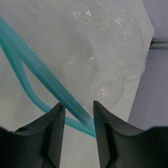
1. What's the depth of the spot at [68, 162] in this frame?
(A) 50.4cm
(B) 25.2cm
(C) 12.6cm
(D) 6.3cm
B
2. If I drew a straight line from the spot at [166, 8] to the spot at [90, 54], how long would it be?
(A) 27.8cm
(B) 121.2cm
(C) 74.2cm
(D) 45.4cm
A
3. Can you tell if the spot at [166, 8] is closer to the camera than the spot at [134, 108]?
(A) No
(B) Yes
B
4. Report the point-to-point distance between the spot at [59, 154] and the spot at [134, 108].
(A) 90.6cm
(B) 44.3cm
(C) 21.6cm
B
